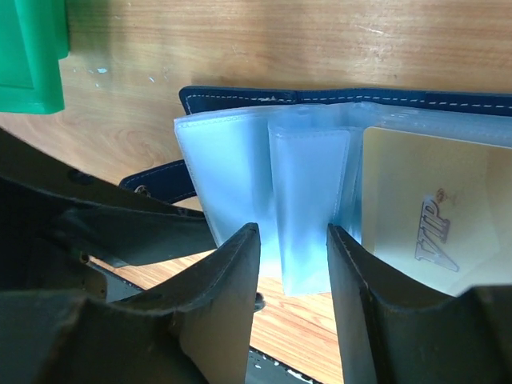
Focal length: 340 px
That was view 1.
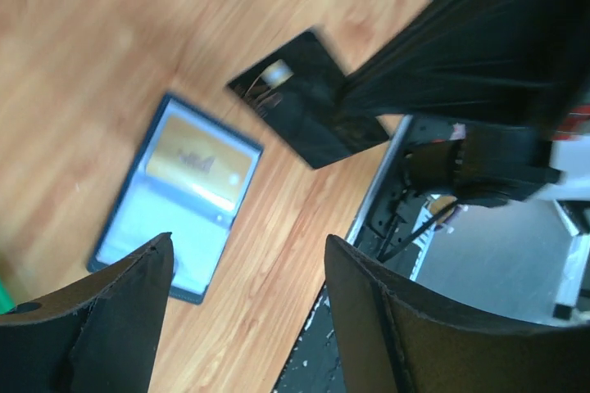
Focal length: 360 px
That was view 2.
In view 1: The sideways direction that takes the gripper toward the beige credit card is right.
